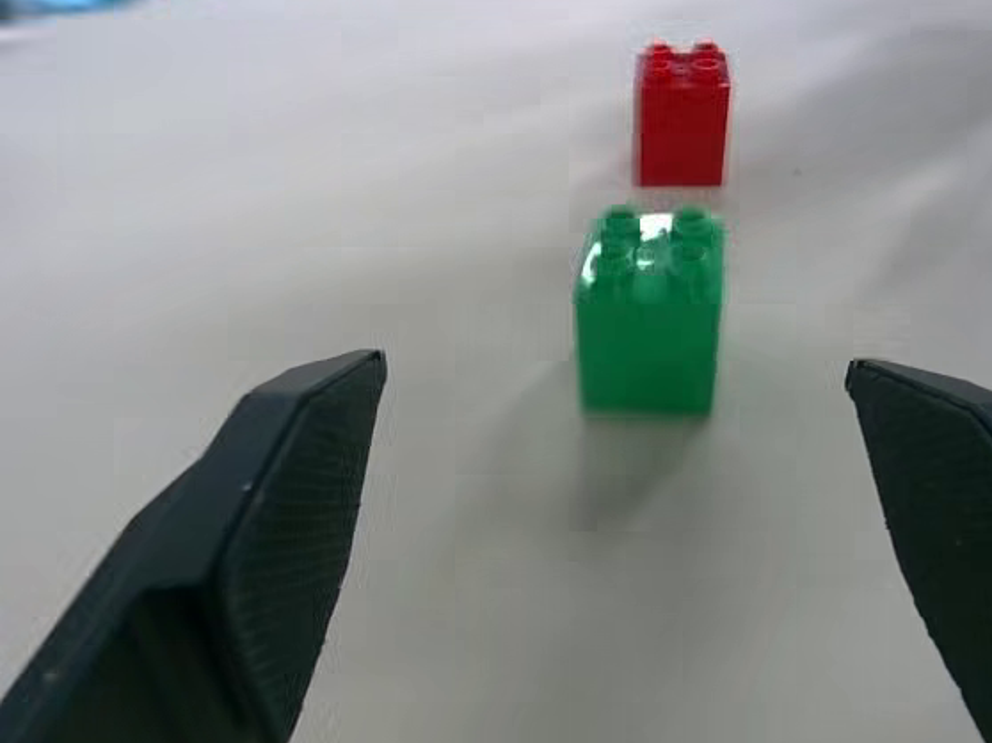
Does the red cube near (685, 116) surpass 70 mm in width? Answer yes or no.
no

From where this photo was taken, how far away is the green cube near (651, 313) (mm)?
The green cube near (651, 313) appears at a camera distance of 160 mm.

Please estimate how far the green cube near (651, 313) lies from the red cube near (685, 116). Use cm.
distance from the green cube near (651, 313) to the red cube near (685, 116) is roughly 11.5 cm

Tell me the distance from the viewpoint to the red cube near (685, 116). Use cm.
The range from the camera to the red cube near (685, 116) is 24.7 cm.

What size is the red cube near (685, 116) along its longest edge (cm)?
Physically, the red cube near (685, 116) is about 5.1 cm in length.

